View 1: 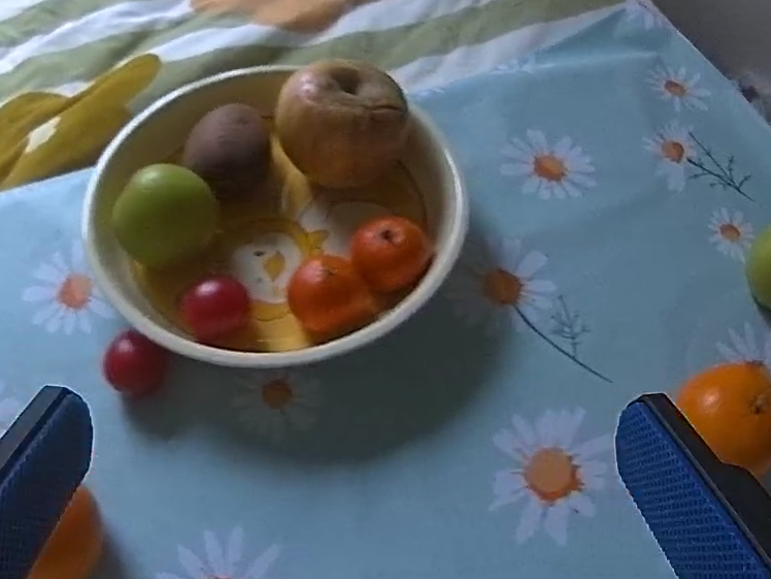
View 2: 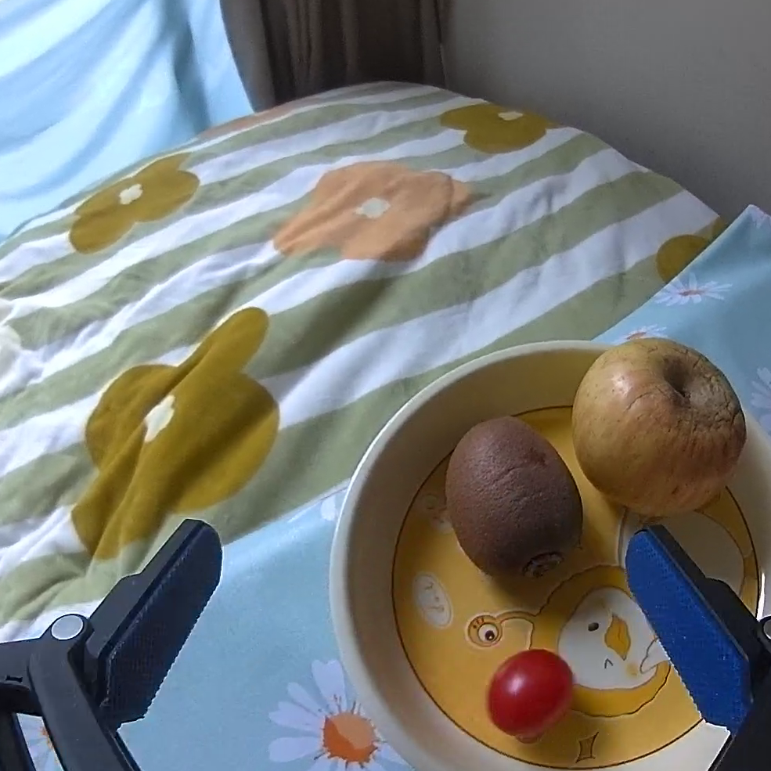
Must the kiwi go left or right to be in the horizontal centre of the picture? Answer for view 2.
Left.

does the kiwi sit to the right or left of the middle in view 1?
Left.

